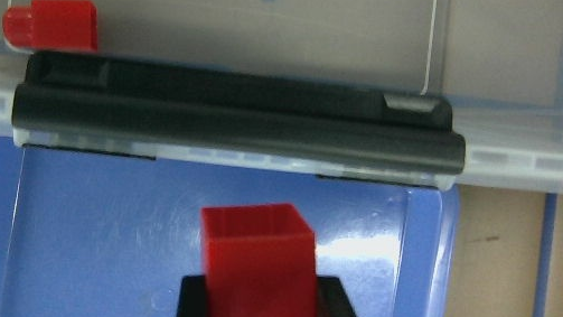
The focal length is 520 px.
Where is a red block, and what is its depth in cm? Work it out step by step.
Pixel: (55, 25)
Opposite edges: (2, 25), (96, 25)
Span in the image = 96 - 2 = 94 px
Real span ≈ 5.9 cm
Distance from the camera = focal length · real span / span in the image = 520 · 5.9 / 94 = 32.6 cm
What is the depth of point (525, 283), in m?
0.402
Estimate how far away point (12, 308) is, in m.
0.364
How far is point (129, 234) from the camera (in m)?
0.371
